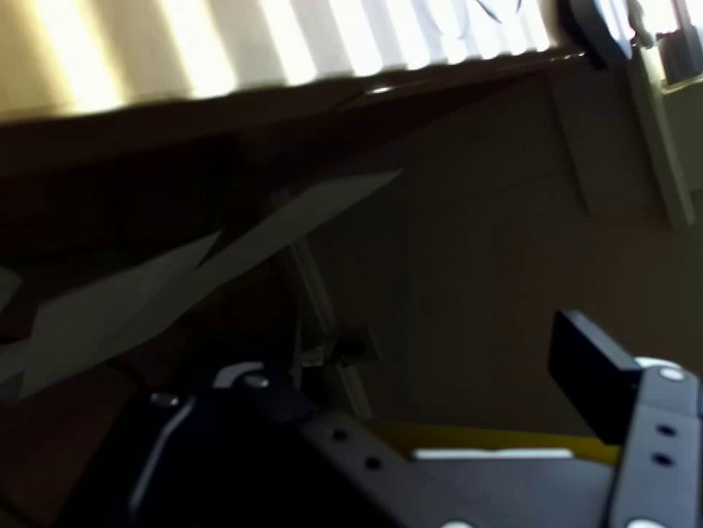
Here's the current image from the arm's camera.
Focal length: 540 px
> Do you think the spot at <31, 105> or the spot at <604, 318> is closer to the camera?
the spot at <31, 105>
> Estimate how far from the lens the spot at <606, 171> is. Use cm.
74.4 cm
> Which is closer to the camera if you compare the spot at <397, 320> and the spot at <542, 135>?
the spot at <542, 135>
